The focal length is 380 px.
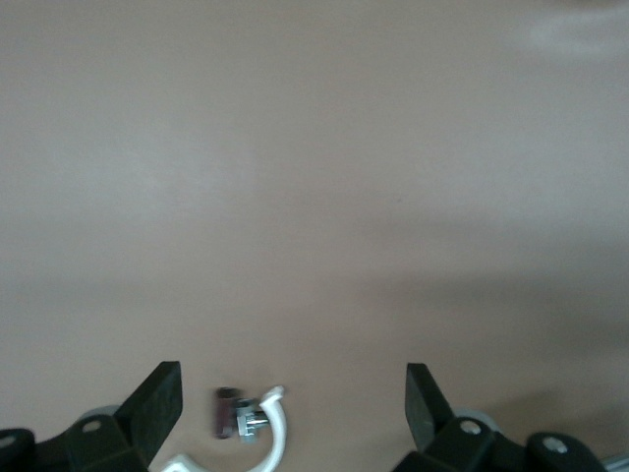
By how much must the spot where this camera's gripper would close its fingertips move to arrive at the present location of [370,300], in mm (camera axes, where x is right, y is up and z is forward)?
(82, -21, 361)

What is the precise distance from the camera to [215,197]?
1.653 feet

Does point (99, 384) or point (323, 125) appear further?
point (99, 384)

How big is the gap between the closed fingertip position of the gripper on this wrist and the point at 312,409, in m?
0.42

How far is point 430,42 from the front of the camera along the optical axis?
488mm

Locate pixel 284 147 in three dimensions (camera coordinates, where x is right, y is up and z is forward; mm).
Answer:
(-43, 122, 499)

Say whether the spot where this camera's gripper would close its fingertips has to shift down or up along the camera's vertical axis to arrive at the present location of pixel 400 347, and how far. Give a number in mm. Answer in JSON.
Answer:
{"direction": "down", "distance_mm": 88}

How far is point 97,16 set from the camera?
1.558 ft

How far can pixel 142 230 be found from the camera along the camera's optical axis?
0.51 m

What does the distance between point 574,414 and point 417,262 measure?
0.33 meters

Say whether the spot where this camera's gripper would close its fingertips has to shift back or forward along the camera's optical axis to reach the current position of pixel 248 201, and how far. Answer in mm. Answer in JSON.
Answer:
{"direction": "forward", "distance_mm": 341}

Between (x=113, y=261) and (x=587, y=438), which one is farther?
(x=587, y=438)

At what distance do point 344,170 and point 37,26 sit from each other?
1.394ft

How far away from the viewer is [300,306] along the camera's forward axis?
0.52 meters

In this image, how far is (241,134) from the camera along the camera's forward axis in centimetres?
49.5

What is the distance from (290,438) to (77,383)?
310 millimetres

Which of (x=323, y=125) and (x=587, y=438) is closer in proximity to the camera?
(x=323, y=125)

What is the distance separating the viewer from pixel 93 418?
0.10m

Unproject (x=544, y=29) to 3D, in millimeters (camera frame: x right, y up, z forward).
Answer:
(295, 273, 490)

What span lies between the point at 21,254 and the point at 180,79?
0.32 metres

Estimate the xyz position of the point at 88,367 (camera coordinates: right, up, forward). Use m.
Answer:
(-0.319, -0.177, 0.527)

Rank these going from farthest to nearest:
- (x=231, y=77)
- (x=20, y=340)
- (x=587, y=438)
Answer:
(x=587, y=438)
(x=20, y=340)
(x=231, y=77)

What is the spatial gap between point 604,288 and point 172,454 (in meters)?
0.66

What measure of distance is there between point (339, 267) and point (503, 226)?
0.758ft

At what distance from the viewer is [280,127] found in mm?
496

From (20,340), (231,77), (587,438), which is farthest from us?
(587,438)

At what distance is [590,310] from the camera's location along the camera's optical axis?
534mm
